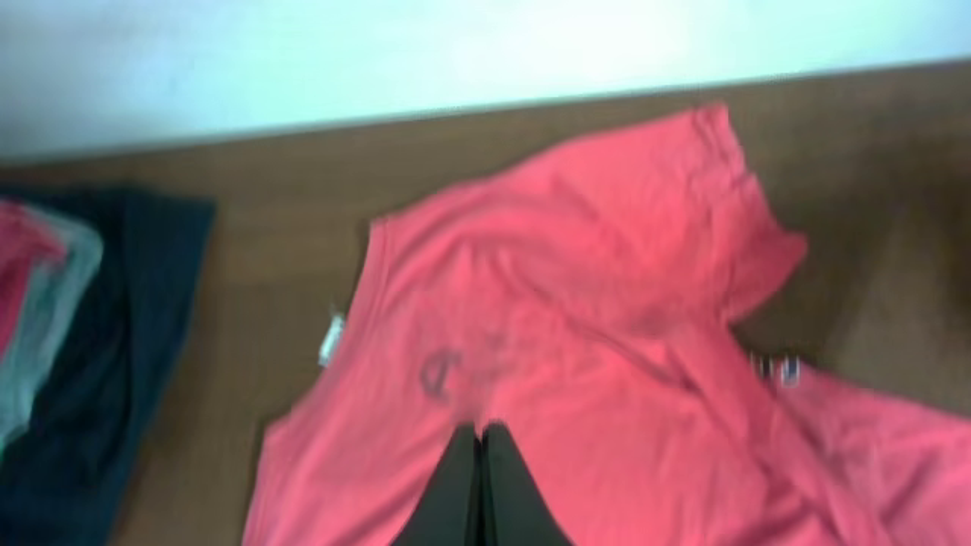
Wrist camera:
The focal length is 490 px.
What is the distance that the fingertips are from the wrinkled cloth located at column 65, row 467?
35.6 cm.

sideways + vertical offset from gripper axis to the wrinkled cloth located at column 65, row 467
26.9 cm to the left, 17.6 cm down.

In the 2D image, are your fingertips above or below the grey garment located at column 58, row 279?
Below.

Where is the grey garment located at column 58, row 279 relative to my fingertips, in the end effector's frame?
28.9 cm to the left, 7.6 cm down, 22.1 cm forward.

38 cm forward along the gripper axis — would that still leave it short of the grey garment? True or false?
False.

